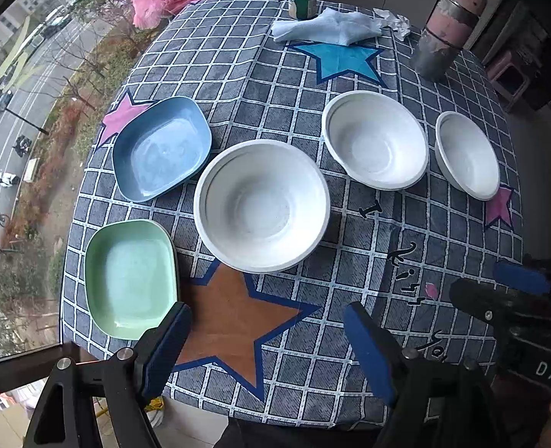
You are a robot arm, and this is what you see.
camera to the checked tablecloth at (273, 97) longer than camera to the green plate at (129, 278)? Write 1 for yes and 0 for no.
1
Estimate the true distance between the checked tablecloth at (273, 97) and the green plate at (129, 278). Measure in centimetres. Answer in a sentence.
The vector from the checked tablecloth at (273, 97) to the green plate at (129, 278) has a length of 30.3 centimeters.
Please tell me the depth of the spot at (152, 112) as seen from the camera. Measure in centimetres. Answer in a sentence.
The depth of the spot at (152, 112) is 27.6 centimeters.
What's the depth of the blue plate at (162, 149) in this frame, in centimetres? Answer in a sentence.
The blue plate at (162, 149) is at a depth of 28.2 centimeters.
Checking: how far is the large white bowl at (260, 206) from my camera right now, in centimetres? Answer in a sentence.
Seen from the camera, the large white bowl at (260, 206) lies at a depth of 26.1 centimeters.
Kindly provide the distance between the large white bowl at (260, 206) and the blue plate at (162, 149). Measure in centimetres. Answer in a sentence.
The Euclidean distance from the large white bowl at (260, 206) to the blue plate at (162, 149) measures 16.1 centimeters.
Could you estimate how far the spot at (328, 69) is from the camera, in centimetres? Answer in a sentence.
The camera sees the spot at (328, 69) at a depth of 29.9 centimeters.
